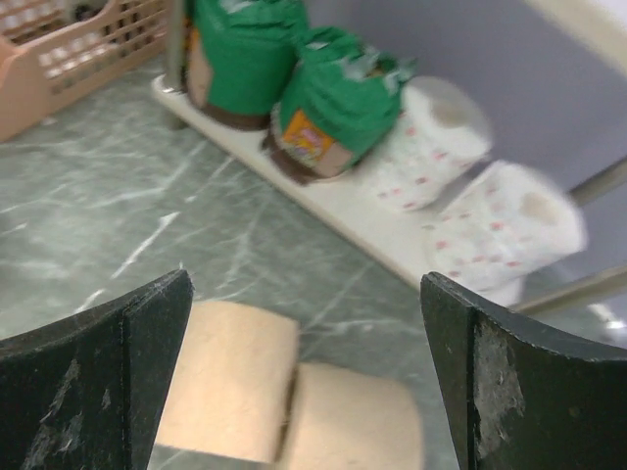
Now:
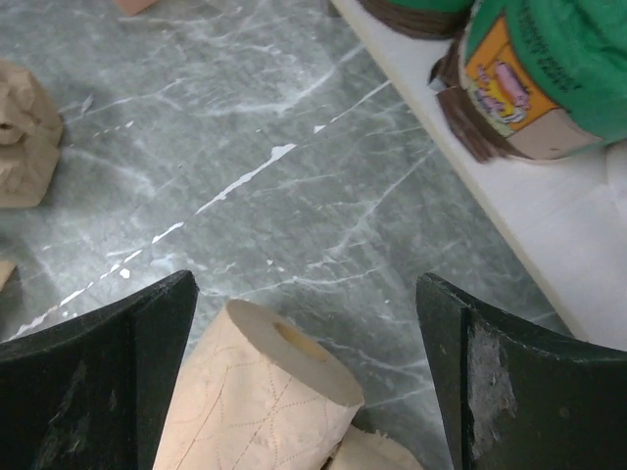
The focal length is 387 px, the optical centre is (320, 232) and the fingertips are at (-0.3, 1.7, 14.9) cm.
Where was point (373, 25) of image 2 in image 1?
[217, 126]
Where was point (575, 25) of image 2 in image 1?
[331, 105]
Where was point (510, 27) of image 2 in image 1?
[305, 111]
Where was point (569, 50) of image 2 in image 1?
[332, 115]
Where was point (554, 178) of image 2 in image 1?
[340, 187]
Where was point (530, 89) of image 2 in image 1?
[322, 135]
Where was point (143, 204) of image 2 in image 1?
[58, 285]
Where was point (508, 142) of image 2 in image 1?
[315, 169]
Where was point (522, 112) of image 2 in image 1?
[320, 148]
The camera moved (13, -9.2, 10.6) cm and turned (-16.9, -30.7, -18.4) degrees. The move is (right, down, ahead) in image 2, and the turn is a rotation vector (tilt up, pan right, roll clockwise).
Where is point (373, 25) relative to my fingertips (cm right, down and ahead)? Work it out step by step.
Same point in image 1: (217, 126)
Lens distortion: small
Without the rotation = (217, 126) rotated by (16.9, 30.7, 18.4) degrees = (496, -15)
Disparity in x = 496 - 373 = 123 px
Pixels from centre = 496 - 320 = 176 px
Depth = (focal length * move right - pixels from centre * move ahead) / disparity = (387 * 13 - 176 * 10.6) / 123 = (5031 - 1865.6) / 123 = 3165.4 / 123 = 25.7 cm
Right of the camera ≈ 3.5 cm
Down from the camera ≈ -13.9 cm
From the fingertips = (right, down, depth) - fingertips = (3.5, -13.9, 25.7) - (-0.3, 1.7, 14.9) = (3.8, -15.6, 10.8) cm
Would closing now pinch that exact spot? no
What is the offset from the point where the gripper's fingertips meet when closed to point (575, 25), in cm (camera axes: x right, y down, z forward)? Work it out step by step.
Same point in image 1: (331, 105)
Lens distortion: small
Without the rotation = (331, 105) rotated by (16.9, 30.7, 18.4) degrees = (676, -35)
Disparity in x = 676 - 575 = 101 px
Pixels from centre = 676 - 320 = 356 px
Depth = (focal length * move right - pixels from centre * move ahead) / disparity = (387 * 13 - 356 * 10.6) / 101 = (5031 - 3773.6) / 101 = 1257.4 / 101 = 12.4 cm
Right of the camera ≈ 8.3 cm
Down from the camera ≈ -6.7 cm
From the fingertips = (right, down, depth) - fingertips = (8.3, -6.7, 12.4) - (-0.3, 1.7, 14.9) = (8.6, -8.4, -2.5) cm
Would closing now pinch that exact spot? no
